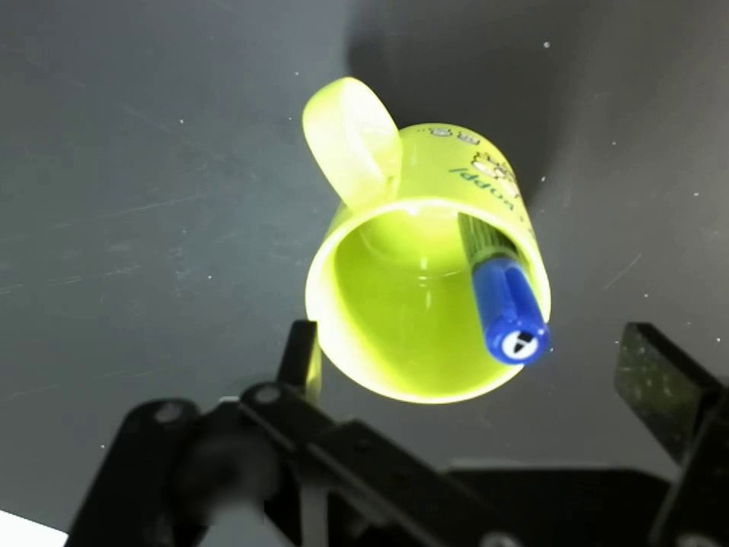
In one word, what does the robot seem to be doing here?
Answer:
Grasping
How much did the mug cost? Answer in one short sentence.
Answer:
I can't tell what the mug cost from the photo.
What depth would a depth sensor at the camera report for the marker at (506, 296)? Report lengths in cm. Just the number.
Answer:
15.8
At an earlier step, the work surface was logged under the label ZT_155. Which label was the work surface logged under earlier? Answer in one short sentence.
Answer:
The work surface was logged under the label ZT_155.
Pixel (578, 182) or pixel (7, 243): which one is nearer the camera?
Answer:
pixel (578, 182)
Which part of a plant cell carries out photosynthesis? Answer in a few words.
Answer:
The chloroplast
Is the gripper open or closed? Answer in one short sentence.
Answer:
The gripper is open.
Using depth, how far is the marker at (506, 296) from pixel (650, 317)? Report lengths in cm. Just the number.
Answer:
17.7
